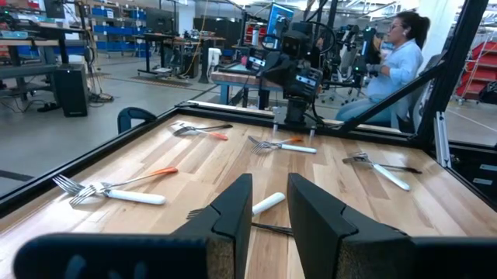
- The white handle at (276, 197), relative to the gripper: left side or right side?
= right
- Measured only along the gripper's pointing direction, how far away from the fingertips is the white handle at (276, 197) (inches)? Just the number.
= 10.1
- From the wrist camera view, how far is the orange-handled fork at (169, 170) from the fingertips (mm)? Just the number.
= 385
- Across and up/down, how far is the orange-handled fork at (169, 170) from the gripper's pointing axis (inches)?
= left 6.2 and down 5.9
